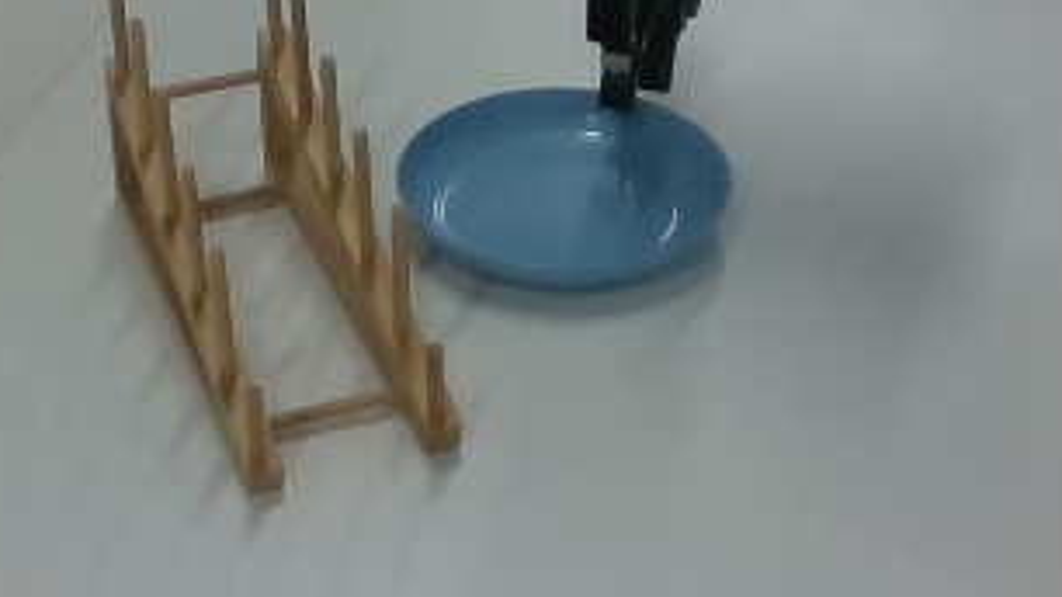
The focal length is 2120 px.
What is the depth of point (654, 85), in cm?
134.5
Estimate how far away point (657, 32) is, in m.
1.336
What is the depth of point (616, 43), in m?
1.266
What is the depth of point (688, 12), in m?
1.340
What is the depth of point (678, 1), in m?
1.316
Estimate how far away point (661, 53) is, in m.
1.337
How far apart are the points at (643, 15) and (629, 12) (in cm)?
2.9
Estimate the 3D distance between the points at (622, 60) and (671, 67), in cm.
6.7
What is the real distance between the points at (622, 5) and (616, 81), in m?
0.058
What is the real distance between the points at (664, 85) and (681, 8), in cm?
5.0
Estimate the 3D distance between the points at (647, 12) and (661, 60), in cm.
7.3
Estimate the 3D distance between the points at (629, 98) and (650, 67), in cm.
6.0
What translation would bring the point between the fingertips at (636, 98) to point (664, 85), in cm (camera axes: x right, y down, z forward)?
2.1, -1.0, 1.6
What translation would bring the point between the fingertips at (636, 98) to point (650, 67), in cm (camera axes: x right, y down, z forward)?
1.2, -2.1, 1.8
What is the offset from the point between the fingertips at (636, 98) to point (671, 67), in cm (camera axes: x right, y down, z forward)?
2.4, -2.1, 1.0
